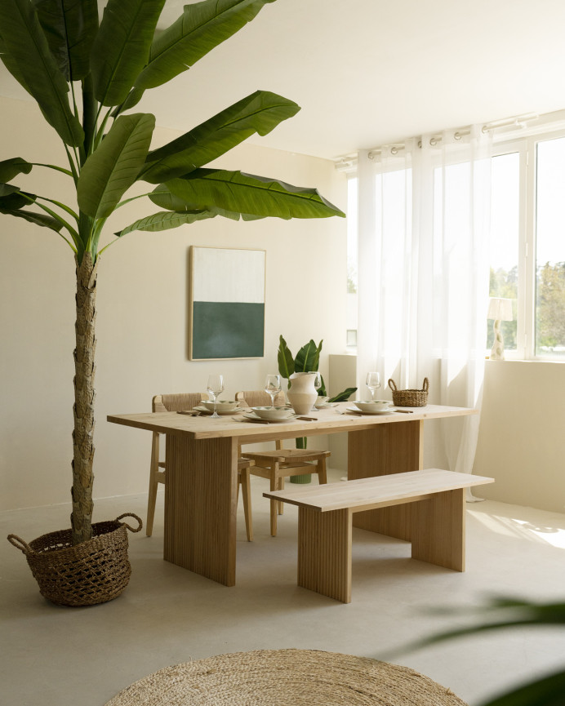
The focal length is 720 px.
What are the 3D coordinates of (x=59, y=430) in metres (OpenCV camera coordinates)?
(-1.53, 0.53, 4.90)

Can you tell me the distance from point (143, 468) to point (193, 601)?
227 centimetres

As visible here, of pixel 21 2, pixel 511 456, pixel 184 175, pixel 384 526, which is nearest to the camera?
pixel 21 2

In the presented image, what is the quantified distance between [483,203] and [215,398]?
2.66 metres

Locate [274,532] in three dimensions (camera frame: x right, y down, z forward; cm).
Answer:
(-5, 106, 423)

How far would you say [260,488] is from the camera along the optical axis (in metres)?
5.54

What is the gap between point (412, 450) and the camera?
4.14 m

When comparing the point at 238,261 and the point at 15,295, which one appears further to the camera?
the point at 238,261

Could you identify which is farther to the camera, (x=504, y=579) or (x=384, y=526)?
(x=384, y=526)

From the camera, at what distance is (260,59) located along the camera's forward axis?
13.2 ft

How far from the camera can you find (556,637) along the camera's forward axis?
286cm

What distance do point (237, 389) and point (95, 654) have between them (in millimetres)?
3309

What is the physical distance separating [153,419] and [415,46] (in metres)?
2.38

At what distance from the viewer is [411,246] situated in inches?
218

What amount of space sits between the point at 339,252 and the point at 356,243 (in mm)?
174

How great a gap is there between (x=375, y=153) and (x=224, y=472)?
11.5 ft

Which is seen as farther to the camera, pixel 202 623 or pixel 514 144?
pixel 514 144

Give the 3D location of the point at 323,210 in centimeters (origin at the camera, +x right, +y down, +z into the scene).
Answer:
(18, -63, 318)

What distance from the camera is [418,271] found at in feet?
17.9

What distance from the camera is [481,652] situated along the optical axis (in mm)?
2674

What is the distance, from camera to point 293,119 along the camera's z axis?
203 inches

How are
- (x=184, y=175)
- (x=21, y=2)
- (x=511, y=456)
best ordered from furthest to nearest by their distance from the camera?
(x=511, y=456) > (x=184, y=175) > (x=21, y=2)

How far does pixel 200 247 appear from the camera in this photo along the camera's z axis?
5527mm
